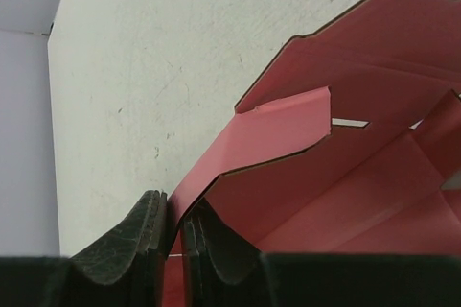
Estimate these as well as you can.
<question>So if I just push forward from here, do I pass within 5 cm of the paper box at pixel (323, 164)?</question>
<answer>no</answer>
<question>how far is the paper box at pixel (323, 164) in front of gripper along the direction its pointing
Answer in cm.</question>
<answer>0.6 cm</answer>
